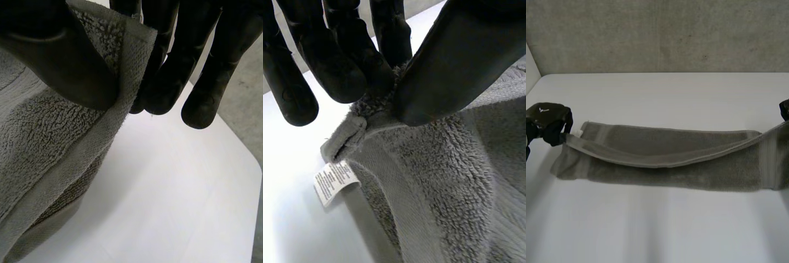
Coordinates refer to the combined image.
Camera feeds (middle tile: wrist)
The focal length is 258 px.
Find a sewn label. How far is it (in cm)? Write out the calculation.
Location: (334, 182)
Edge pixels: (316, 193), (350, 167)
Size in pixels = sqrt((350 - 316)**2 + (193 - 167)**2) = 43 px
Actual size ~ 4.3 cm
Distance = focal length * actual size / size in pixels = 258 * 4.3 / 43 = 25.8 cm
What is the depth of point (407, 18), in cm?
74.9
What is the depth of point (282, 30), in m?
0.589
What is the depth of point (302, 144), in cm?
35.3
